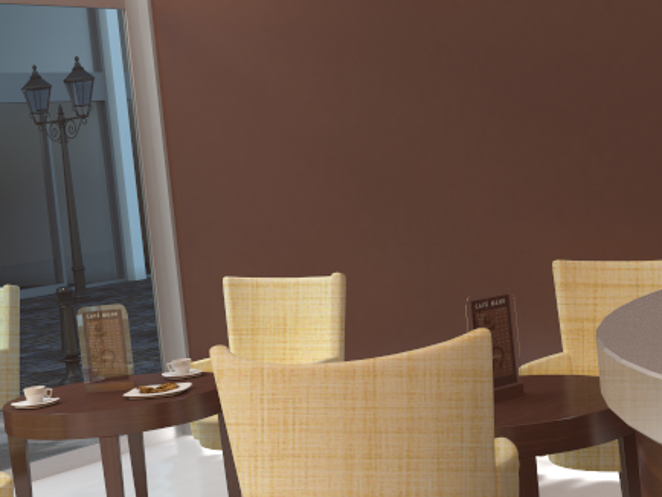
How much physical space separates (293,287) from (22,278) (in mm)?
1789

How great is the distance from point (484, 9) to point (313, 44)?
1.09 metres

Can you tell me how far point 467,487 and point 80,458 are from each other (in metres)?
4.47

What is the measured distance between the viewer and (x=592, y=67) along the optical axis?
600 centimetres

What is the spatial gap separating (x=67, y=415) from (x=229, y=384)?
1649 millimetres

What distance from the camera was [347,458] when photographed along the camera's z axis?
10.4 ft

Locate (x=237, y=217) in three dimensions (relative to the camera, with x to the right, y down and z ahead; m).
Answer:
(-0.52, -0.18, 7.56)

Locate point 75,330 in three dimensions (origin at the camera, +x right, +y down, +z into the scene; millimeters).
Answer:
(-1387, 443, 7353)

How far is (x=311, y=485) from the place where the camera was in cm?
320

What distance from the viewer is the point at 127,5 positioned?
305 inches

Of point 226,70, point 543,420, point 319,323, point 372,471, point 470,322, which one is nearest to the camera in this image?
point 372,471

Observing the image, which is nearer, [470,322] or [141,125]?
[470,322]

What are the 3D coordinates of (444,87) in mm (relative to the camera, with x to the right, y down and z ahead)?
(554, -785, 6582)

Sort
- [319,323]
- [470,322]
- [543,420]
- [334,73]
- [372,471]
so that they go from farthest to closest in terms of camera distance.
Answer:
1. [334,73]
2. [319,323]
3. [470,322]
4. [543,420]
5. [372,471]

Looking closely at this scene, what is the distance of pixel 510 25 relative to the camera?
629 centimetres

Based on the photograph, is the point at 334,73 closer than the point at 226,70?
Yes

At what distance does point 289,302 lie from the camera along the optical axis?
19.8 ft

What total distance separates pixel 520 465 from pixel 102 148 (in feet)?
14.4

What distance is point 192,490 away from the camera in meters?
6.47

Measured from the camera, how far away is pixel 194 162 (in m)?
7.72

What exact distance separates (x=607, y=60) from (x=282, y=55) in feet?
6.48

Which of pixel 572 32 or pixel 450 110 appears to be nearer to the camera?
pixel 572 32

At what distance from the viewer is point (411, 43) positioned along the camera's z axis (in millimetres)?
6685
